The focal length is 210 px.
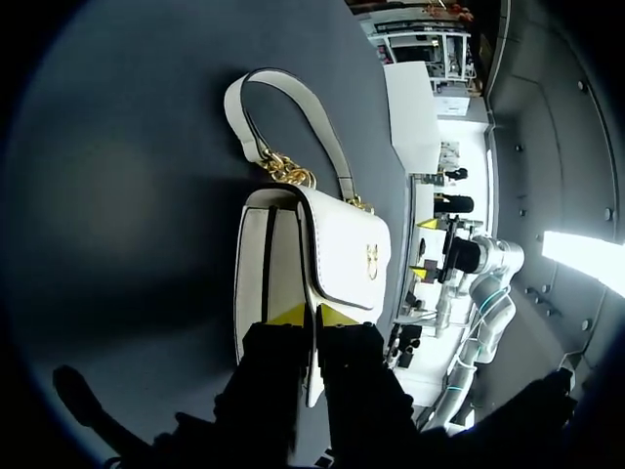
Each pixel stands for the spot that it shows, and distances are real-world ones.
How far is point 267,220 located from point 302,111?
0.12 metres

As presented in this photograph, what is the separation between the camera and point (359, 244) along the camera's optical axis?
0.16m

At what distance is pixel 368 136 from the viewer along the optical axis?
0.35 m

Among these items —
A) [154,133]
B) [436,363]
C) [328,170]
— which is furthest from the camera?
[436,363]

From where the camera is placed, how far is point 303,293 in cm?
11.5

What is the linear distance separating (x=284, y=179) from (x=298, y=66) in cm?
12.9

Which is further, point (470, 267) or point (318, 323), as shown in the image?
point (470, 267)

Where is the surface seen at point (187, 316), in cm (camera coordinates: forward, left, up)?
(9.9, 7.4, -4.9)

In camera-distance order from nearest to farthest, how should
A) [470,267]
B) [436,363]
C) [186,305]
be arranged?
[186,305], [470,267], [436,363]

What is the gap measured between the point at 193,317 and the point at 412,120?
646 millimetres

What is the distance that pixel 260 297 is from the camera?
0.422ft

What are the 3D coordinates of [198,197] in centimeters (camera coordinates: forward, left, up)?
(10.3, 6.4, 2.0)

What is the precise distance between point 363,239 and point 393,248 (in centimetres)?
52.1

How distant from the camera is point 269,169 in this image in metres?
0.14

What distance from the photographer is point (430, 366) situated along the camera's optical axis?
4.24 metres

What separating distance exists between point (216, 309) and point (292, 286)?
0.05 meters

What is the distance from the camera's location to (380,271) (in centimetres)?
19.5

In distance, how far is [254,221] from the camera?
0.13 meters

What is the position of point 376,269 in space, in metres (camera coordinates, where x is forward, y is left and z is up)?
(0.185, -0.060, -0.034)

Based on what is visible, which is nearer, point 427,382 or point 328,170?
point 328,170

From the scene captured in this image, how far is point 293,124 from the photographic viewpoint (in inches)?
6.54

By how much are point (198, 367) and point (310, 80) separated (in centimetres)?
27.5

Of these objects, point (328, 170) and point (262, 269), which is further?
point (328, 170)
